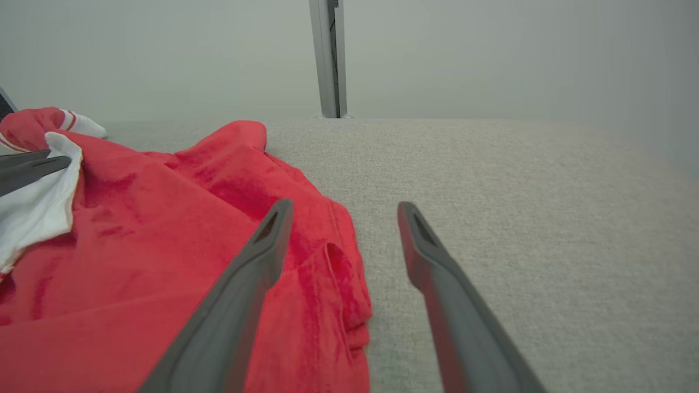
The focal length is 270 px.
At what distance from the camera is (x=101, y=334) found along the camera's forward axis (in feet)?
0.402

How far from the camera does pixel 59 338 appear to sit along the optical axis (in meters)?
0.117

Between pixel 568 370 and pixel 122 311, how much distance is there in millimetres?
222

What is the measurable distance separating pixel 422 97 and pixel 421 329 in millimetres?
557

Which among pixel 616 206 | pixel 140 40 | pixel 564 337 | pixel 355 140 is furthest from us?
pixel 140 40

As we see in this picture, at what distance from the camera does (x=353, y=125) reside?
342 millimetres

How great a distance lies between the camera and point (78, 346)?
116 millimetres

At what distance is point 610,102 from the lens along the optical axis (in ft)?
1.777

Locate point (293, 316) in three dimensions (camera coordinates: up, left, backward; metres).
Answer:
(-0.063, 0.028, -0.137)

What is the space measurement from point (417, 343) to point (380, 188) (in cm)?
12.1

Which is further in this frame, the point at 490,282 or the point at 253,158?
the point at 253,158

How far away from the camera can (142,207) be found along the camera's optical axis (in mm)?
202

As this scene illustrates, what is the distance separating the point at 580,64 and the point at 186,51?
2.738 feet

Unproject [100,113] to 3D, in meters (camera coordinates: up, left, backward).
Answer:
(0.225, 0.695, -0.730)

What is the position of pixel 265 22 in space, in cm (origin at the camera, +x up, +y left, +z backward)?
(35.1, 16.7, -54.0)

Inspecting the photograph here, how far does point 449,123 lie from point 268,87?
1.475 ft

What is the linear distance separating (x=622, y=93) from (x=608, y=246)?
58.9 centimetres

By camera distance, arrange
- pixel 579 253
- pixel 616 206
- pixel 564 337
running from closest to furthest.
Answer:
pixel 564 337
pixel 579 253
pixel 616 206

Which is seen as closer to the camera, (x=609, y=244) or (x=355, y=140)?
(x=609, y=244)

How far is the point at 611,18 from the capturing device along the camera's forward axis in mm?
452

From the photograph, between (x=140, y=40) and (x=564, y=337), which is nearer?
(x=564, y=337)

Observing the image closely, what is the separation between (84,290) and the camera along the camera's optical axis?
0.480 ft

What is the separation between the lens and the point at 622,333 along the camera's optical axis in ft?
0.420
